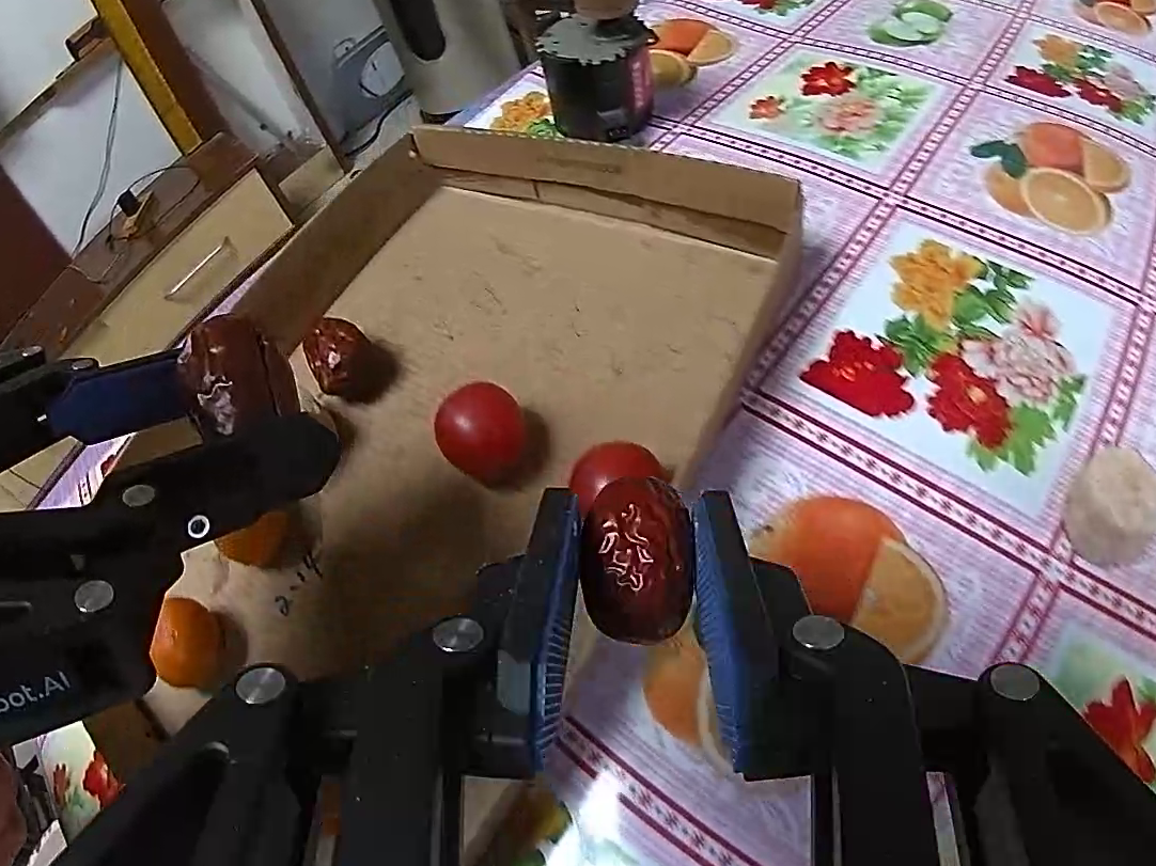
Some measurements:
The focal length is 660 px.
<question>Tell me the distance from the viewpoint to the date at (640, 547). A rough figure will do. Spell it out.</question>
<answer>eleven centimetres</answer>
<question>1 centimetre of clearance, enough for the red tomato at (480, 422)?</question>
<answer>no</answer>
<question>Work out how far the red tomato at (480, 422) is from the camera's viewpoint. A rough figure will do. Spell it out.</question>
<answer>twenty centimetres</answer>
